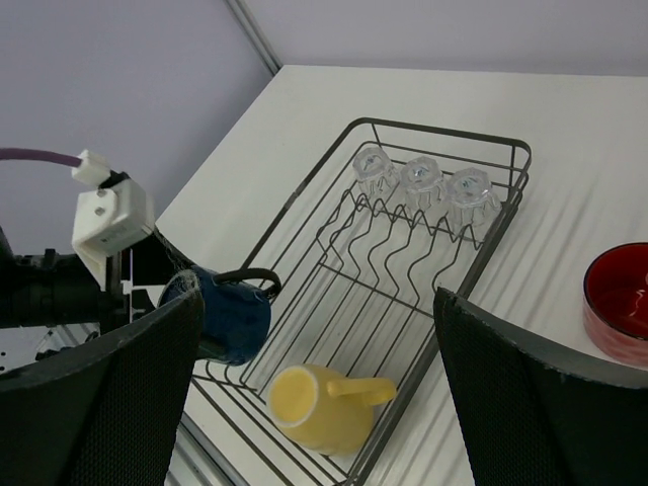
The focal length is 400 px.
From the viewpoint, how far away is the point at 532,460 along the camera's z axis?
0.264 feet

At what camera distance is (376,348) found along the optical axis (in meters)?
0.48

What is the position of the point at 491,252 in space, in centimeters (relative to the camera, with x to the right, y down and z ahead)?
(20.4, 1.1, 47.6)

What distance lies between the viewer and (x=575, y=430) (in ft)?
0.22

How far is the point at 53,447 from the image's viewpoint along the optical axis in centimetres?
6.7

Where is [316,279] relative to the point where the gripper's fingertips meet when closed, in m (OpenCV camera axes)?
(-0.007, 0.032, 0.427)

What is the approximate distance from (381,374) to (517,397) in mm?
395

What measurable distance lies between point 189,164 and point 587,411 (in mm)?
971

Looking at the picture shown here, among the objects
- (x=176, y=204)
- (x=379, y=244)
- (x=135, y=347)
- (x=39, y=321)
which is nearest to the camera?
(x=135, y=347)

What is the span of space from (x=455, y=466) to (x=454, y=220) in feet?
0.89

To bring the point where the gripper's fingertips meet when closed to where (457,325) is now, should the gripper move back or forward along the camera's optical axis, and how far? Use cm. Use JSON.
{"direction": "back", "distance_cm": 2.6}

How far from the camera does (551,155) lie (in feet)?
1.68

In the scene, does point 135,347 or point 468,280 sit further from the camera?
point 468,280

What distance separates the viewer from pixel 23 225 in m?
0.74

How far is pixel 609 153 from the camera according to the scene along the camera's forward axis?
0.48 metres

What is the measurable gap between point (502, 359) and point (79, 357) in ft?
0.32

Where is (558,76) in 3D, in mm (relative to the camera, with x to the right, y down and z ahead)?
(348, -246, 576)

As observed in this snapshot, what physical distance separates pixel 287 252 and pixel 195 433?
0.29 m

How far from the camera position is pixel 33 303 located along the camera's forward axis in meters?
0.29

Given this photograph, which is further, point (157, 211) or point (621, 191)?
point (157, 211)

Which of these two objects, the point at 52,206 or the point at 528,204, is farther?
the point at 52,206

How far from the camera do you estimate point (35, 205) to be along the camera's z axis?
742 millimetres

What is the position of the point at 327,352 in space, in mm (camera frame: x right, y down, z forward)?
(7, 140, 507)

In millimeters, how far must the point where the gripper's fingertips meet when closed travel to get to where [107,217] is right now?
179

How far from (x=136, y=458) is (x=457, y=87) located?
0.70 m

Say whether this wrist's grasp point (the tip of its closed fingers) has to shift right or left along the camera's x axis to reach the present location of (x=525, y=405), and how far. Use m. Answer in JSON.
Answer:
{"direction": "right", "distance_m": 0.045}

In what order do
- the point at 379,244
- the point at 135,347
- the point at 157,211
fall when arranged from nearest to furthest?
the point at 135,347 < the point at 379,244 < the point at 157,211
